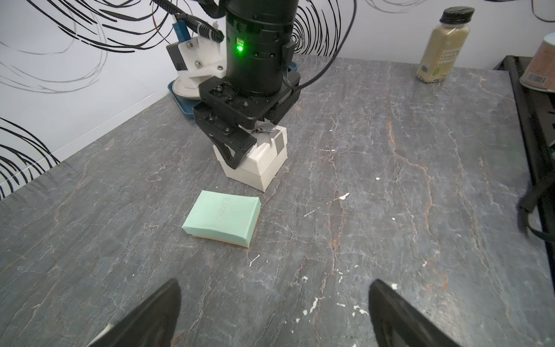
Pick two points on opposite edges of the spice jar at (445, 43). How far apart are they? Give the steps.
Physical size ≈ 5.7 cm
Edge pixels: (430, 36), (460, 50)
Size in pixels = √((460 - 430)² + (50 - 36)²) = 33 px
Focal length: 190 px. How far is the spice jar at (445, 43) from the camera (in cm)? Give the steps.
Depth = focal length · physical size / size in pixels = 190 · 5.7 / 33 = 32.8 cm
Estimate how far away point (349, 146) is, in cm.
31.3
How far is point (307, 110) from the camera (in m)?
0.39
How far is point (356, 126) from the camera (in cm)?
34.2
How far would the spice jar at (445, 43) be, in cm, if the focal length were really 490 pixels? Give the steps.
Depth = focal length · physical size / size in pixels = 490 · 5.7 / 33 = 84.6 cm
